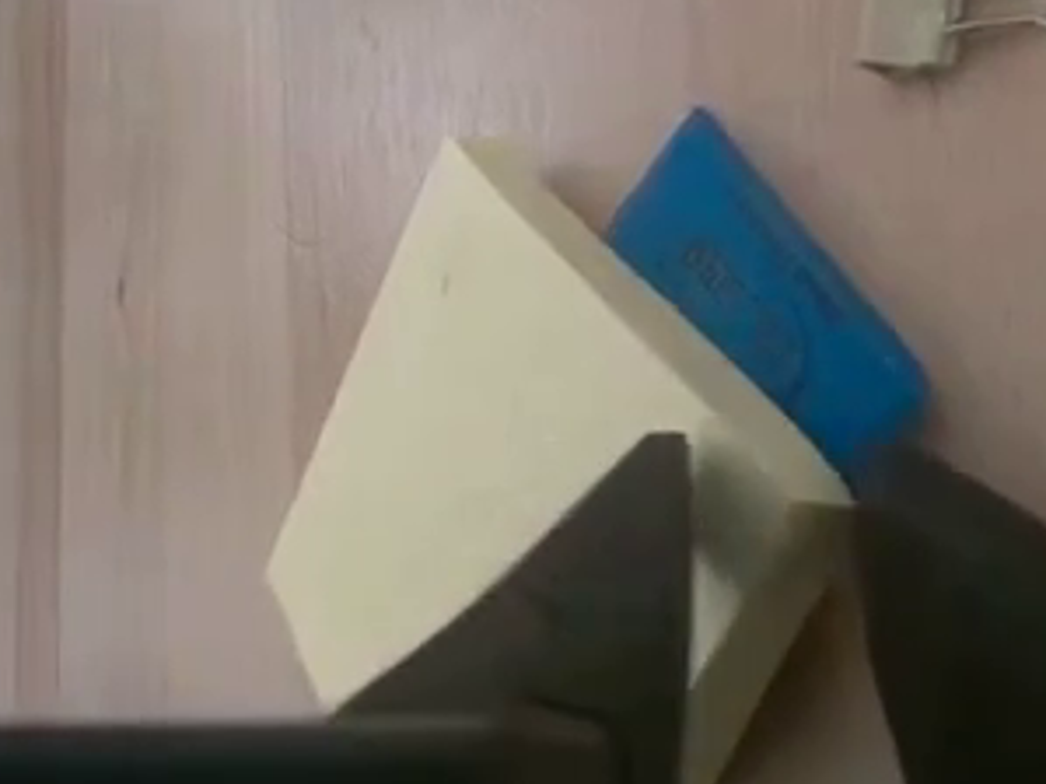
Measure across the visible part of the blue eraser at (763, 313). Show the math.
Actual span ≈ 1.5 cm
Opposite edges: (725, 352), (824, 253)
Span in pixels = sqrt((824 - 725)^2 + (352 - 253)^2) = 140 px
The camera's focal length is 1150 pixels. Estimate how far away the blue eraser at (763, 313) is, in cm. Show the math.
Distance from the camera = focal length * actual span / span in pixels = 1150 * 1.5 / 140 = 12.3 cm
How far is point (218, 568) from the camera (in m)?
0.202
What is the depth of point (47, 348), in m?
0.262
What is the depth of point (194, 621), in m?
0.205
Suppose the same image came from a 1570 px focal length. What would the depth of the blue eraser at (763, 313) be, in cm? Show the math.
Distance from the camera = focal length * actual span / span in pixels = 1570 * 1.5 / 140 = 16.8 cm
